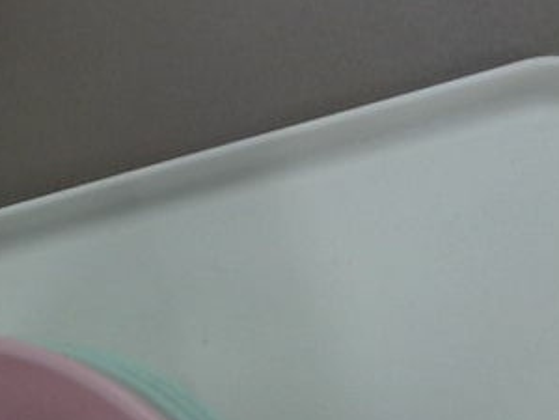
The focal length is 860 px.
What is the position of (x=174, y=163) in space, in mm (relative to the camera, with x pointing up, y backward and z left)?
(15, -276, 34)

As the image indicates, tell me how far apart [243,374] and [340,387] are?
0.097 feet

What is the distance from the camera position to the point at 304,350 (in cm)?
27.1

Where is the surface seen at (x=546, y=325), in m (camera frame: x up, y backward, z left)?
(-0.034, -0.269, -0.079)

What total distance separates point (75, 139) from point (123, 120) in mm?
18

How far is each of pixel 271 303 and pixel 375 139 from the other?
62 mm

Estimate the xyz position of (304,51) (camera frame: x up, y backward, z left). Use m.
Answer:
(0.053, -0.288, -0.009)

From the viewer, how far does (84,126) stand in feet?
0.942

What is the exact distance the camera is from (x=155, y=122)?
286 mm

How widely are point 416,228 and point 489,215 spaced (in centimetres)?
2.2

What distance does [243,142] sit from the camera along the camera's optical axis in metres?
0.277

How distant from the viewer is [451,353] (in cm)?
26.9

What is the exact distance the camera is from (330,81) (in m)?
0.286

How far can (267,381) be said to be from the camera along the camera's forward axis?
27.0cm

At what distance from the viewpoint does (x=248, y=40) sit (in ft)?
0.949

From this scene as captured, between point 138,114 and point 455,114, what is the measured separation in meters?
0.104

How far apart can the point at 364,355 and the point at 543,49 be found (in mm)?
114

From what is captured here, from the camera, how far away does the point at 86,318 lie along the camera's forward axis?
27.6cm
